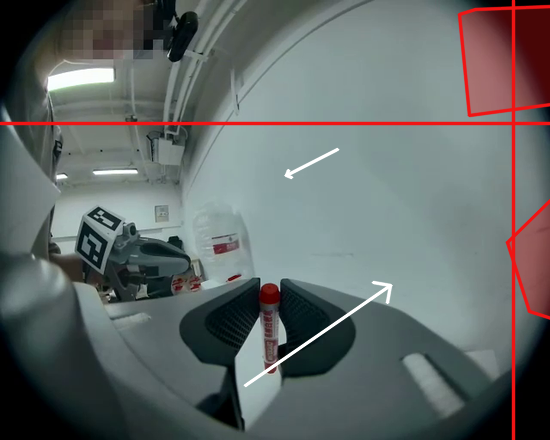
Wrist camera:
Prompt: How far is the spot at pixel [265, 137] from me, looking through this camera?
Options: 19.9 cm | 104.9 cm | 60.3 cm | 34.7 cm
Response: 60.3 cm

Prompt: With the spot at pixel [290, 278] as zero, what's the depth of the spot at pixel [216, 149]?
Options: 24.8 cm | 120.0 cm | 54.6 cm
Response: 54.6 cm

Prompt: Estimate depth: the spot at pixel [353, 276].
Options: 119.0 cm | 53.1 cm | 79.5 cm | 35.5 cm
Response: 35.5 cm

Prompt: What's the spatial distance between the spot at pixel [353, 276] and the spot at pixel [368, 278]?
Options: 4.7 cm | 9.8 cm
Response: 4.7 cm

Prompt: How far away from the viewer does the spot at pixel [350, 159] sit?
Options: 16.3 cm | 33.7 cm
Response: 33.7 cm

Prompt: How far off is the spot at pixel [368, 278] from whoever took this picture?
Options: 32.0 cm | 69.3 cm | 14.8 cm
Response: 32.0 cm

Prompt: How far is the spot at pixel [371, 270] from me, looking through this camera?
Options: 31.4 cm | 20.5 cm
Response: 31.4 cm

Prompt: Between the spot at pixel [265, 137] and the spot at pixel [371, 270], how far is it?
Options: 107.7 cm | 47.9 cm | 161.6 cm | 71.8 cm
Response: 71.8 cm

